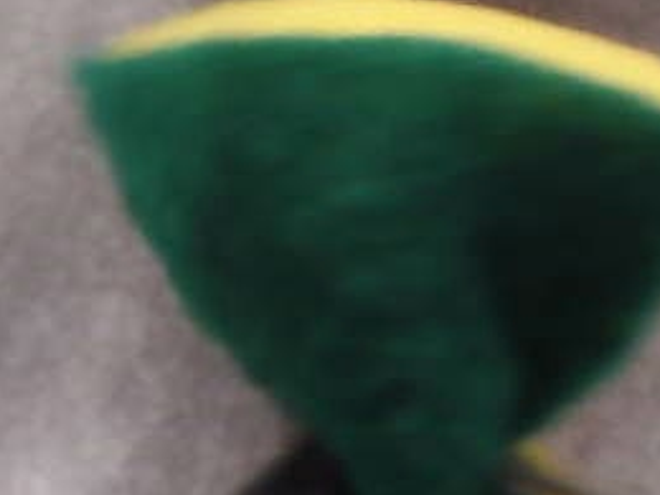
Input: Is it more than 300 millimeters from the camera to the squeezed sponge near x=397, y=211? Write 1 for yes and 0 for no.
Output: 0
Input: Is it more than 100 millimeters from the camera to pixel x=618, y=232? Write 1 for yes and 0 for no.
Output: 1
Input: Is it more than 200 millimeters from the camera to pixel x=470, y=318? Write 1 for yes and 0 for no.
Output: 0
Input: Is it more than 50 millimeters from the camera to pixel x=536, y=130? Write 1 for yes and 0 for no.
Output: 1
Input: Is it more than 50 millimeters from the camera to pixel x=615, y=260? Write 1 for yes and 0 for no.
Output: 1
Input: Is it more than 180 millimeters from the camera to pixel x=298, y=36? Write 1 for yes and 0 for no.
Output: 0
